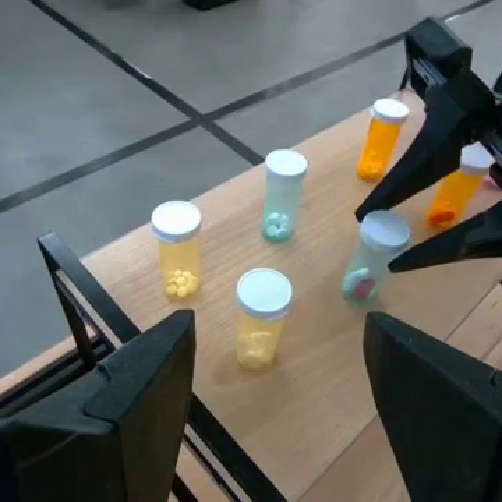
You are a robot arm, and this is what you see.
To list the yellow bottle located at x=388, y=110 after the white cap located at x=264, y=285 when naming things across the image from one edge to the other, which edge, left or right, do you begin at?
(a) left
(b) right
a
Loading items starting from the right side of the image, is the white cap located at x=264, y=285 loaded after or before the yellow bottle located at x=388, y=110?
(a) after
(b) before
a
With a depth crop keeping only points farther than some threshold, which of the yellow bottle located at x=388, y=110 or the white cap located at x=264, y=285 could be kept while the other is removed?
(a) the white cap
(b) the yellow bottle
b
